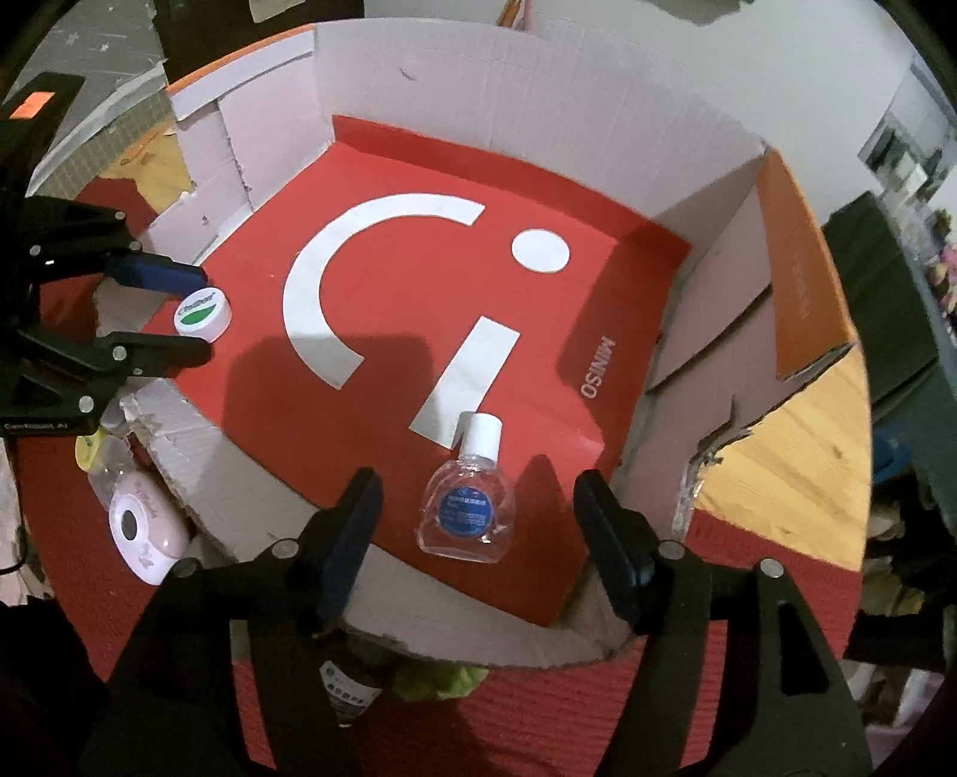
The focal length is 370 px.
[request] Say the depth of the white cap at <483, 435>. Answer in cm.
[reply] 14.8
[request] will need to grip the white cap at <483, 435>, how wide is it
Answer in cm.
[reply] 1.5
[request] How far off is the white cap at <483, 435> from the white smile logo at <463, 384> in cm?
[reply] 3.0
